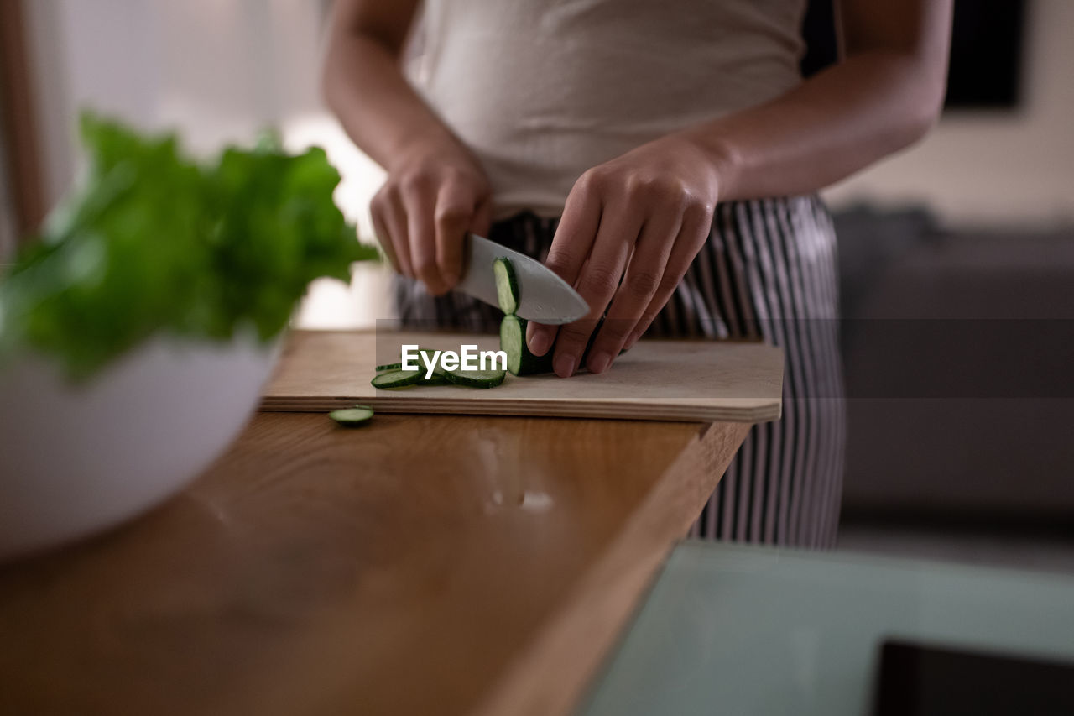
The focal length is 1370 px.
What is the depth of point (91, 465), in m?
0.545
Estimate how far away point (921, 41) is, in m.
0.970
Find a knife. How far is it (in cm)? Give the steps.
Location: (530, 280)
Edges: (463, 256), (584, 315)
Apparent size = √((584 − 463)² + (315 − 256)²) = 135 px
Physical size ≈ 8.0 cm
Distance = focal length × physical size ÷ apparent size = 1370 × 8.0 ÷ 135 = 81.2 cm
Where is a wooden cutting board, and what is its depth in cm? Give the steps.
Location: (536, 395)
Edges: (278, 374), (781, 387)
Apparent size = √((781 − 278)² + (387 − 374)²) = 503 px
Physical size ≈ 29.3 cm
Distance = focal length × physical size ÷ apparent size = 1370 × 29.3 ÷ 503 = 79.8 cm
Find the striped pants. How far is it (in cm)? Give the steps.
Location: (739, 302)
Edges: (520, 215), (842, 451)
Apparent size = √((842 − 520)² + (451 − 215)²) = 399 px
Physical size ≈ 29.0 cm
Distance = focal length × physical size ÷ apparent size = 1370 × 29.0 ÷ 399 = 99.6 cm
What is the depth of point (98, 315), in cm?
50.3
